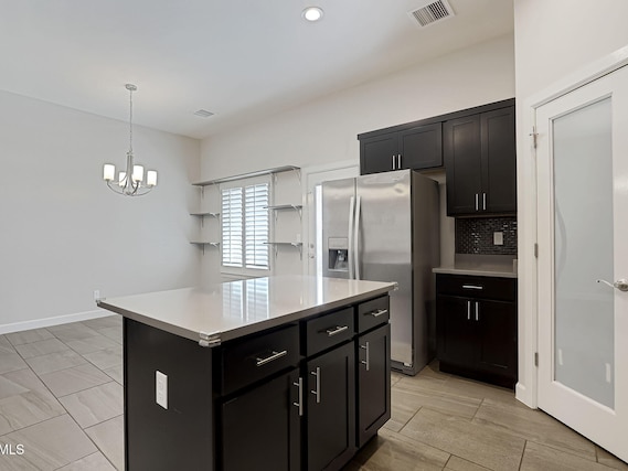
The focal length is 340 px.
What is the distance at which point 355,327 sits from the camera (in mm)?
1846

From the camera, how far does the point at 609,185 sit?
209 centimetres

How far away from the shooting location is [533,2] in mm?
2586

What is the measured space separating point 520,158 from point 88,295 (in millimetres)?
5626

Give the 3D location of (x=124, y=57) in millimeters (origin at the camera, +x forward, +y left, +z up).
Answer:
(3463, 1976, 1845)

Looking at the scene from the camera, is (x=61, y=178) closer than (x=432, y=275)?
No

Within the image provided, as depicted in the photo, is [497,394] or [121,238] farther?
[121,238]

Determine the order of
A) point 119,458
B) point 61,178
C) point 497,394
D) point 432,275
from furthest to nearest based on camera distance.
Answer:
point 61,178 → point 432,275 → point 497,394 → point 119,458

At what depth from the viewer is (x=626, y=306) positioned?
1966 mm

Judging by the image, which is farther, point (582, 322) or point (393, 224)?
point (393, 224)

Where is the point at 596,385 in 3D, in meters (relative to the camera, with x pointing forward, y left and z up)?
(2.15, -1.71, -0.91)

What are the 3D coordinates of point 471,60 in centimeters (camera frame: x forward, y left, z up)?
(350, -158, 176)

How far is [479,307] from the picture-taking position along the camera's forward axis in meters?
2.93

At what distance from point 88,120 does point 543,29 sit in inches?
219

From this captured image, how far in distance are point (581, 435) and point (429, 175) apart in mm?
2455

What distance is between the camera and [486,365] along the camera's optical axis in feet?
9.54

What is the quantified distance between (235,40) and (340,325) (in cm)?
290

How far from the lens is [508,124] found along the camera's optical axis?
9.75 ft

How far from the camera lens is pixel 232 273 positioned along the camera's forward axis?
5964mm

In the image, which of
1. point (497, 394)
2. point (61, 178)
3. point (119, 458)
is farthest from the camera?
point (61, 178)

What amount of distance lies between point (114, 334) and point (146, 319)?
361 centimetres

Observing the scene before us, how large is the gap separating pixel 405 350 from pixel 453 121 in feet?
7.12

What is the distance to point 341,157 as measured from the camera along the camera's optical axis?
4464 mm
